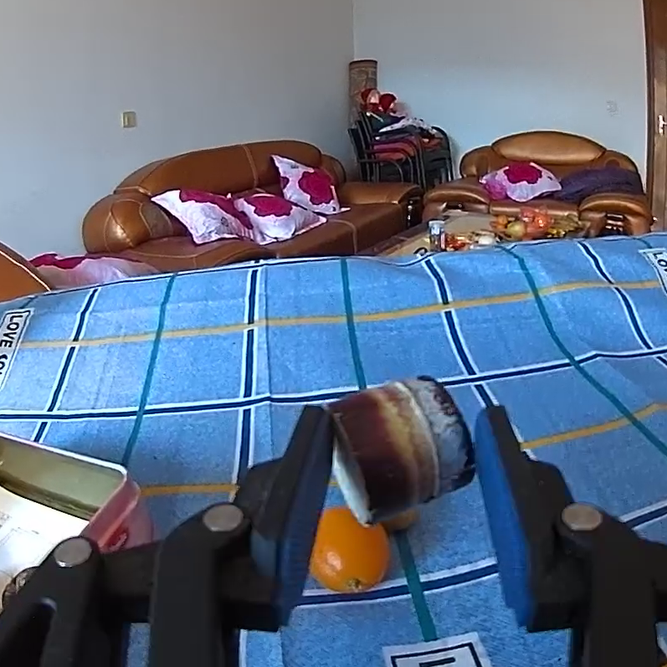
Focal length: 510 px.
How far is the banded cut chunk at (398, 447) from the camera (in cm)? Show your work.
Actual size: about 3.1 cm
Opposite edges: (373, 387), (423, 504)
Size in the image = sqrt((423 - 373)^2 + (504 - 387)^2) = 127 px
Distance = focal length * actual size / size in the image = 510 * 3.1 / 127 = 12.4 cm
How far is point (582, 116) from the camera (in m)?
3.830
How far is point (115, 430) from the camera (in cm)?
29.3
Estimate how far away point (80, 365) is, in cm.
34.2
